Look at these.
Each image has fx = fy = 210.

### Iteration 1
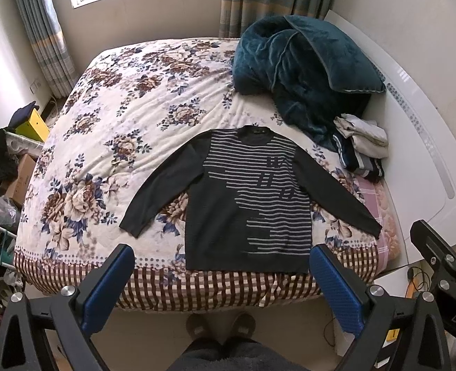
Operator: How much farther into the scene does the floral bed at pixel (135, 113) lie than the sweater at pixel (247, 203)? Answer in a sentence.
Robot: Behind the sweater at pixel (247, 203), at a greater camera distance, sits the floral bed at pixel (135, 113), by 0.158 meters.
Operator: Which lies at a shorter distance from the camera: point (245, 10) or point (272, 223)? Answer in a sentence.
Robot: Looking at point (245, 10) and point (272, 223), the camera sits closer to point (272, 223).
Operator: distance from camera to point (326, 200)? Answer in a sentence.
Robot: Seen from the camera, point (326, 200) lies at a depth of 0.816 meters.

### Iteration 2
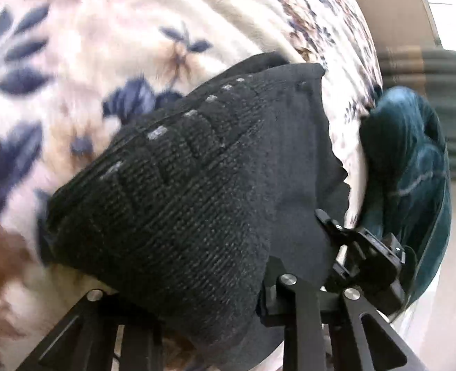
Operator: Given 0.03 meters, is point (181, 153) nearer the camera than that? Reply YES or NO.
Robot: NO
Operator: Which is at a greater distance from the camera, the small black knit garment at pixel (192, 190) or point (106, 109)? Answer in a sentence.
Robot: Between the small black knit garment at pixel (192, 190) and point (106, 109), the more distant from the lens is point (106, 109).
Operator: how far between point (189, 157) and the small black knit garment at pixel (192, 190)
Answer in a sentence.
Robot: Point (189, 157) and the small black knit garment at pixel (192, 190) are 0.011 meters apart.

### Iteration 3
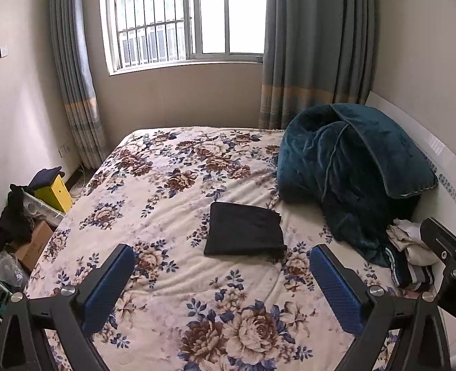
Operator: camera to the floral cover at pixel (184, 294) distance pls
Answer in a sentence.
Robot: From where the picture was taken, the floral cover at pixel (184, 294) is about 0.637 meters away.
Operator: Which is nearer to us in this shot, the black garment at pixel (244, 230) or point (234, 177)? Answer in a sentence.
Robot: Comparing how far the black garment at pixel (244, 230) and point (234, 177) are from the camera, the nearer is the black garment at pixel (244, 230).
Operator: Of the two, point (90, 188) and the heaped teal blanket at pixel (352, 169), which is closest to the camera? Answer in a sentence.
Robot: The nearer to the camera, of point (90, 188) and the heaped teal blanket at pixel (352, 169), is the heaped teal blanket at pixel (352, 169).
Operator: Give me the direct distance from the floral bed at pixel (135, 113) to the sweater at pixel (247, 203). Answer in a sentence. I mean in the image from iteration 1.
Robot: The straight-line distance between the floral bed at pixel (135, 113) and the sweater at pixel (247, 203) is 0.700 meters.
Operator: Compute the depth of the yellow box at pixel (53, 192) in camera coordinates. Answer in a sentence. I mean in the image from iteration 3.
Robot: Seen from the camera, the yellow box at pixel (53, 192) lies at a depth of 1.169 meters.
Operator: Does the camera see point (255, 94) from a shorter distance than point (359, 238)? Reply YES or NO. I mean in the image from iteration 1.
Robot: NO
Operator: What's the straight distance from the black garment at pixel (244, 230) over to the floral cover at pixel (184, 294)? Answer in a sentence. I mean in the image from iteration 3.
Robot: The vector from the black garment at pixel (244, 230) to the floral cover at pixel (184, 294) has a length of 0.338 meters.
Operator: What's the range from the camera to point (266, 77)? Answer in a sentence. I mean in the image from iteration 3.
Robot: Point (266, 77) sits 1.397 meters from the camera.
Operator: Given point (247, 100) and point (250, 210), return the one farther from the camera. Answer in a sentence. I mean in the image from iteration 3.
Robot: Seen from the camera, of point (247, 100) and point (250, 210) the further one is point (247, 100).
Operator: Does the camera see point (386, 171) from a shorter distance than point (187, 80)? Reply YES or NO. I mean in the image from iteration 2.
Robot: NO
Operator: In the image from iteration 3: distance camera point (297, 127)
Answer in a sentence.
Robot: The depth of point (297, 127) is 1.110 meters.
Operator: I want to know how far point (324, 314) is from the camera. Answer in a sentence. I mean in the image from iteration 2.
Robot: The estimated depth of point (324, 314) from the camera is 0.064 meters.
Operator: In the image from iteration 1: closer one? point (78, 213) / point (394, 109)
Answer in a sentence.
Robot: Of point (394, 109) and point (78, 213), the one nearer the lens is point (78, 213).
